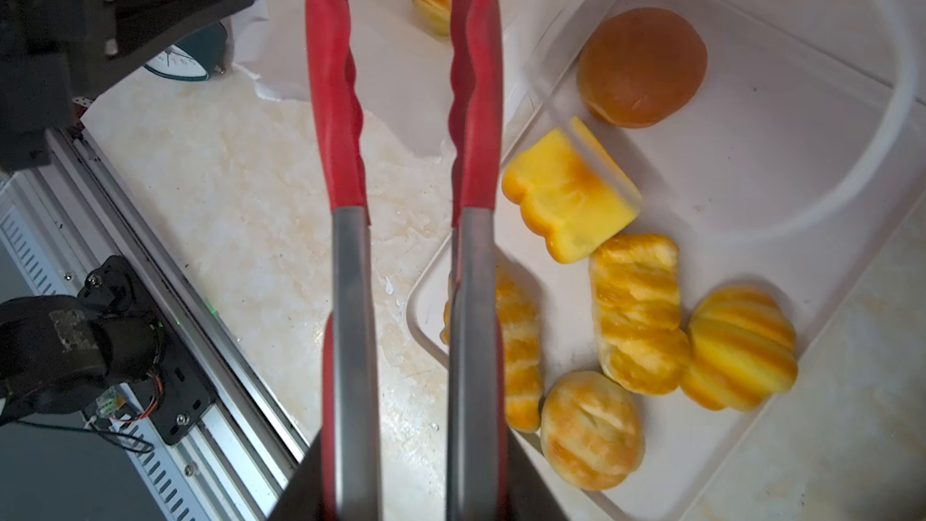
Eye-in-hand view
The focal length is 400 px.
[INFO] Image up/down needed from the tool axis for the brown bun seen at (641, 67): up
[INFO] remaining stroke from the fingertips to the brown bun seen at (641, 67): 27.7 centimeters
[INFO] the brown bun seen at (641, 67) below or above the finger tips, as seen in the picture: above
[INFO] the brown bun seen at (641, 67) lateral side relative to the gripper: right
